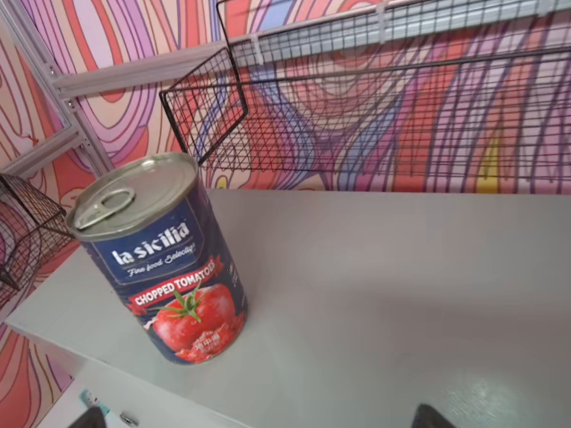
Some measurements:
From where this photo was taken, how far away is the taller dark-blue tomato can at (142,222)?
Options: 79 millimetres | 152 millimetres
152 millimetres
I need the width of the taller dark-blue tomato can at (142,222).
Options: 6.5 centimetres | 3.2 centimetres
6.5 centimetres
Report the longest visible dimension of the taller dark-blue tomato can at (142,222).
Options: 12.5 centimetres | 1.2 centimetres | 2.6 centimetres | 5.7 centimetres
12.5 centimetres
